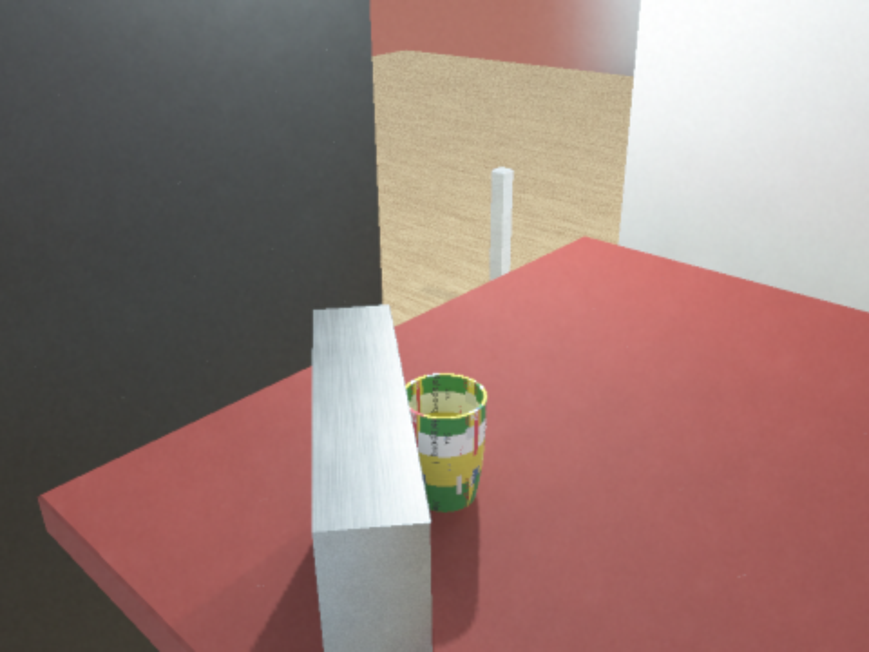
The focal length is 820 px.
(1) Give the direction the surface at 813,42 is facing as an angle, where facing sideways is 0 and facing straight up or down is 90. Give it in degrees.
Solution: 0°
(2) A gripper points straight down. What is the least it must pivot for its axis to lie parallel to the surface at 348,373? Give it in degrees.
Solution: 90°
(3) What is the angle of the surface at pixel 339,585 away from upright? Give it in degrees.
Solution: 0°
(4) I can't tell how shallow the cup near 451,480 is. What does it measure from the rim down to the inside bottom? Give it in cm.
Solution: 6.3 cm
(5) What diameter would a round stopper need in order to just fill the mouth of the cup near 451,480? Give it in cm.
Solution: 4.6 cm
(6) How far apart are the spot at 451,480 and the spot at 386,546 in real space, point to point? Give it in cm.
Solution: 19.2 cm
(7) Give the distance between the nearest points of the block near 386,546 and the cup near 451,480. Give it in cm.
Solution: 0.7 cm
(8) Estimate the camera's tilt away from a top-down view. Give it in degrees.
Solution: 63°
